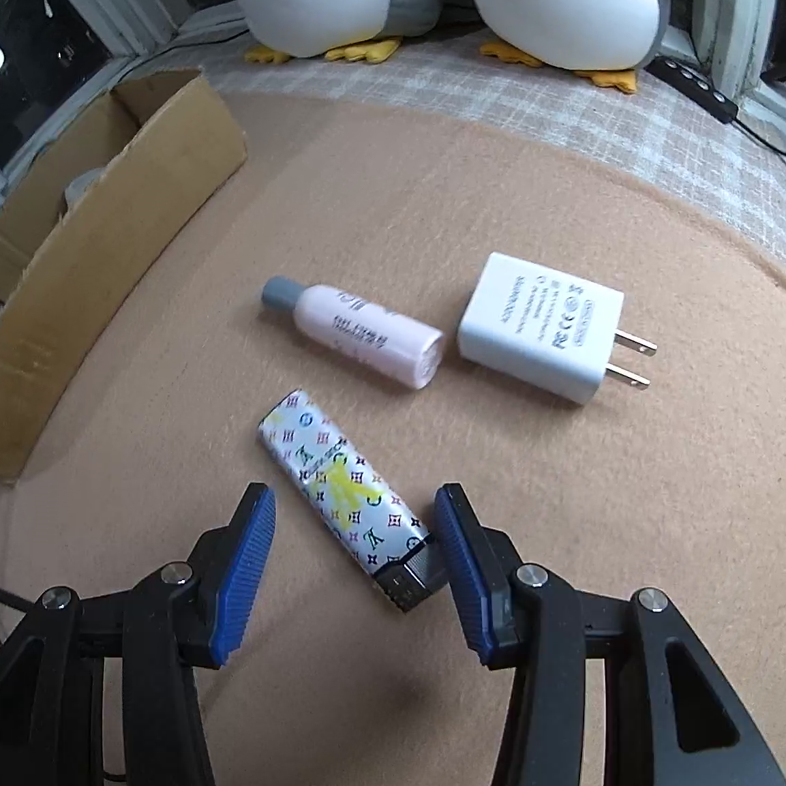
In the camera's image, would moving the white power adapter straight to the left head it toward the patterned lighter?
yes
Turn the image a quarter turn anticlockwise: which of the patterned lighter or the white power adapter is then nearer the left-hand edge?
the white power adapter
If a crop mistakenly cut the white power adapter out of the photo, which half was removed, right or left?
right
